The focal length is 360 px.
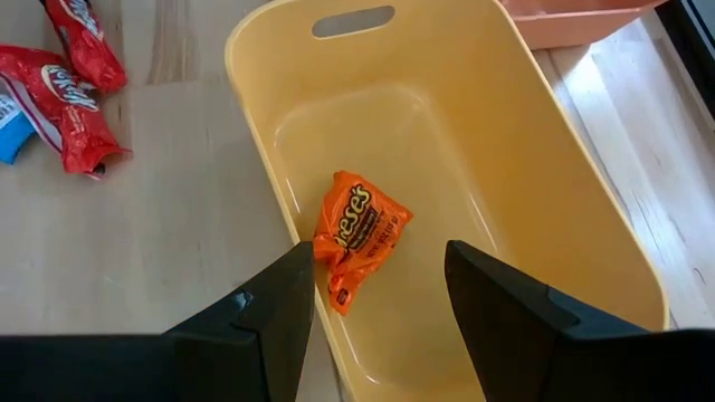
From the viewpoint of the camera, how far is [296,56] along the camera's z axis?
0.19m

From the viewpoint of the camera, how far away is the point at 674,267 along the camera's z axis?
0.26 meters

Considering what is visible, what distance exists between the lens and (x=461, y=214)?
0.759 ft

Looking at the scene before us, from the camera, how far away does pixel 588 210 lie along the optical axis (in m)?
0.17

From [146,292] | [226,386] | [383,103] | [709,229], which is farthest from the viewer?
[709,229]

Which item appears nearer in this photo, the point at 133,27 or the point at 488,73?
the point at 488,73

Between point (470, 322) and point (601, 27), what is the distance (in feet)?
0.94

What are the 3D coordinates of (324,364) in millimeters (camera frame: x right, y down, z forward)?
(-16, 89, 194)

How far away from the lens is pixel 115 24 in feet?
0.75

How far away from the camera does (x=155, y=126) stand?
8.44 inches

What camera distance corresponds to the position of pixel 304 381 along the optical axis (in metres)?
0.19

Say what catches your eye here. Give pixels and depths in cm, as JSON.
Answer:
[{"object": "crumpled orange candy packet", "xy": [360, 229], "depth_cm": 19.9}]

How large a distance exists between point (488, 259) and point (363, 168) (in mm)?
144

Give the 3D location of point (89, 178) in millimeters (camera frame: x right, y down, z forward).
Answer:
(-146, -12, 199)

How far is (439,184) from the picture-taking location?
0.23m

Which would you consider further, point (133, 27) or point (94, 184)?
point (133, 27)

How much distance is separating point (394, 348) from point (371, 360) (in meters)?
0.01

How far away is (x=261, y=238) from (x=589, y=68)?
0.966 feet
